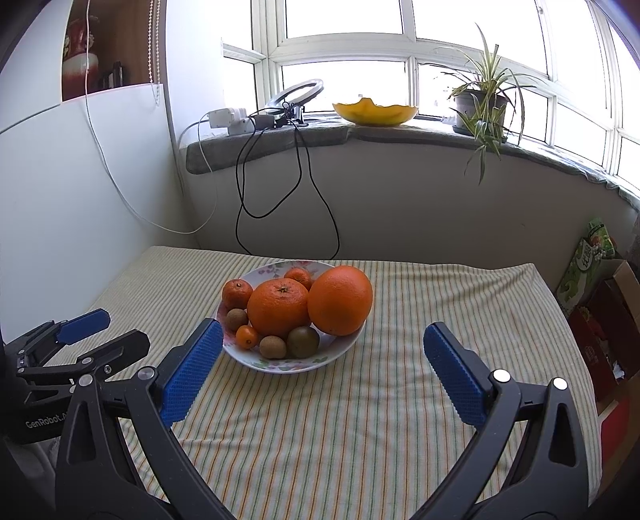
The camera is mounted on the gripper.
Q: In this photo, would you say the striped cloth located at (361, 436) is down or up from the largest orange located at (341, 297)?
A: down
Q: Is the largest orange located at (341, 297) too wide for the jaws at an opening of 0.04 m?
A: yes
